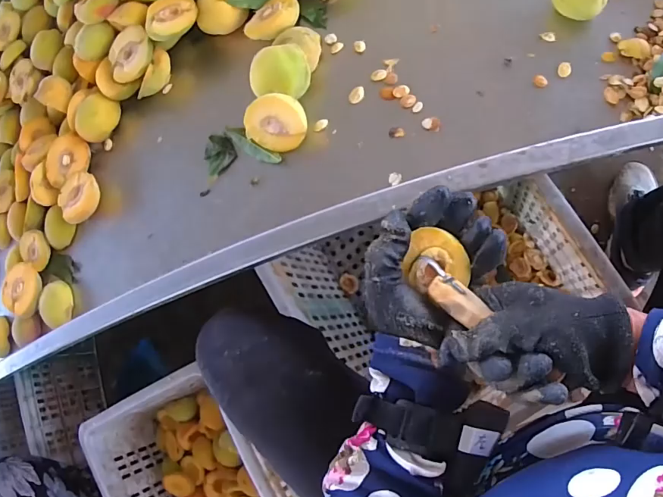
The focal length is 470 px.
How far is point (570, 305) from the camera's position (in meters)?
0.266

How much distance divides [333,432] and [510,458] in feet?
0.514

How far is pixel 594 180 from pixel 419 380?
2.091ft

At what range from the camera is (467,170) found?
35.4 centimetres

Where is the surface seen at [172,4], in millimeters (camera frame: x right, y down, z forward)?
(-214, -286, 486)

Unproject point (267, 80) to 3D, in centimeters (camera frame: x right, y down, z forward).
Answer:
(-7.3, -16.3, 44.3)

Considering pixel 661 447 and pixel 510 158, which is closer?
pixel 661 447

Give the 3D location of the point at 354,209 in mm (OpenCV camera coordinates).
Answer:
(18, -32, 379)

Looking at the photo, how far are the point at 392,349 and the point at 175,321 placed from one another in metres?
0.674

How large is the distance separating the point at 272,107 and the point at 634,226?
20.19 inches

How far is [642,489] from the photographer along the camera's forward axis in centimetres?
18.9

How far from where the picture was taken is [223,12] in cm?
49.2

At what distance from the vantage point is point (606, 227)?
723mm

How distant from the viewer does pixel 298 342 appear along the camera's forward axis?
43.0 centimetres

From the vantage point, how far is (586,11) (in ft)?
1.170

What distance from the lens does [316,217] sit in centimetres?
38.3

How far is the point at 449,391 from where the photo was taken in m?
0.325

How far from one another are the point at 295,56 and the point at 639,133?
0.327m

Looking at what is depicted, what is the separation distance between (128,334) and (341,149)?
2.382ft
